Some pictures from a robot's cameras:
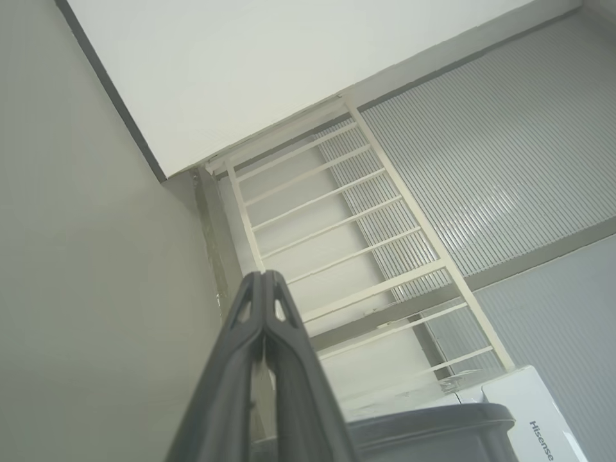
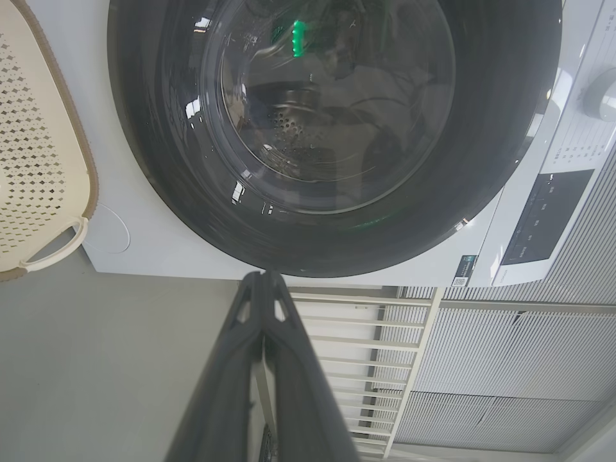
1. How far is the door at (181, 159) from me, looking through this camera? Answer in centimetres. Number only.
37.0
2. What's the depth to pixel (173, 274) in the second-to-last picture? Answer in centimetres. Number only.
109.7
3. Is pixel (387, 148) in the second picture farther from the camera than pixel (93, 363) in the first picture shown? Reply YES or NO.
NO
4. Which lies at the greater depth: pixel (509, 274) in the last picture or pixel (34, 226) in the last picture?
pixel (509, 274) in the last picture
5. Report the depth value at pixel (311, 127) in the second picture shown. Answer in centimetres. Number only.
41.5
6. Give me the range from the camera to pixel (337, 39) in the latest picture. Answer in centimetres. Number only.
35.9
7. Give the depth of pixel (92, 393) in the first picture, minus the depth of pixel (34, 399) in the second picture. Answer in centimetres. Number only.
17.1
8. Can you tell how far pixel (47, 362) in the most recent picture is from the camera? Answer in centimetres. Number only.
45.0
